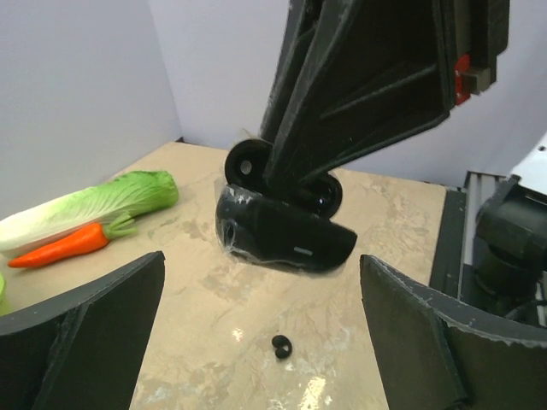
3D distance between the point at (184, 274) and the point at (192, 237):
8.6 cm
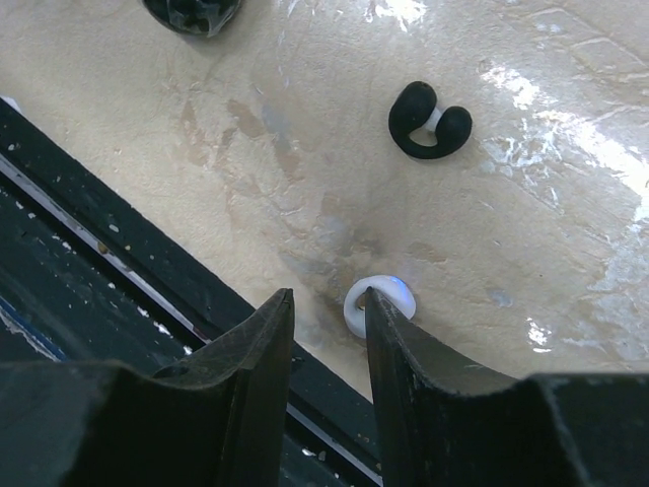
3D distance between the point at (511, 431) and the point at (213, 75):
16.4 cm
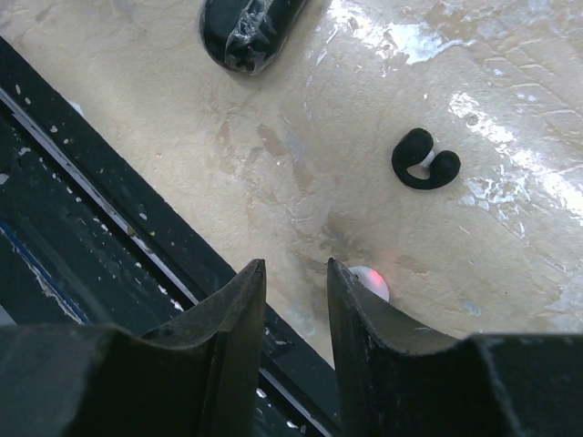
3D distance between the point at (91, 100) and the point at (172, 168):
6.9 cm
